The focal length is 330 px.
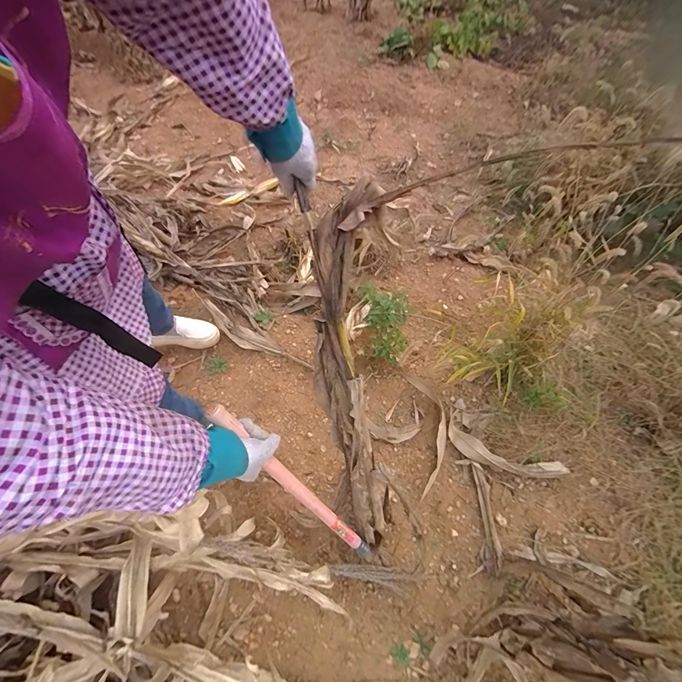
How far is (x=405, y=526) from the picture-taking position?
92.6cm

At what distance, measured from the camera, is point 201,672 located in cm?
62.3

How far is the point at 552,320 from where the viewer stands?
84.6cm

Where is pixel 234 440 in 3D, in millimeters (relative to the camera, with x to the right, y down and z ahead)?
(-151, 141, 463)

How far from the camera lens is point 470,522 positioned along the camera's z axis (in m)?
0.926

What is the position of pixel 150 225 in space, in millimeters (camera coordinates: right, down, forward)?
(-805, -490, 1391)

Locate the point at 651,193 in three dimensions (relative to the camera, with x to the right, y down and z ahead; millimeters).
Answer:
(1181, -560, 1248)

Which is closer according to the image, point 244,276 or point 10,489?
point 10,489

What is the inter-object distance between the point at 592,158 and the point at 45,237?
1.653 meters

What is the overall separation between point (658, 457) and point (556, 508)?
37.1 centimetres

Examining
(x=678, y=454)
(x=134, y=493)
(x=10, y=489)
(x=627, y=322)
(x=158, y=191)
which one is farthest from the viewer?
(x=158, y=191)

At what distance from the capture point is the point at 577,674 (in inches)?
20.79

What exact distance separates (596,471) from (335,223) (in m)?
1.086

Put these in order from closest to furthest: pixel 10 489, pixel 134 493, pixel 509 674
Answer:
pixel 10 489
pixel 134 493
pixel 509 674

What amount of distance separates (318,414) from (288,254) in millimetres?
709

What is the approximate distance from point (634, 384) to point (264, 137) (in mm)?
1317

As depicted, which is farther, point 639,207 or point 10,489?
point 639,207

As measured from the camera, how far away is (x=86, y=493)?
0.287m

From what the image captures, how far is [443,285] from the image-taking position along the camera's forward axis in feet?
4.322

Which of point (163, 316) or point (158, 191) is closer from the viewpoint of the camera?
point (163, 316)

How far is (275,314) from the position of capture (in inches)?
50.57

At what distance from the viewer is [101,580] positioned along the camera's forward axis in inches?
34.31

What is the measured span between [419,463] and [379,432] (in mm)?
153
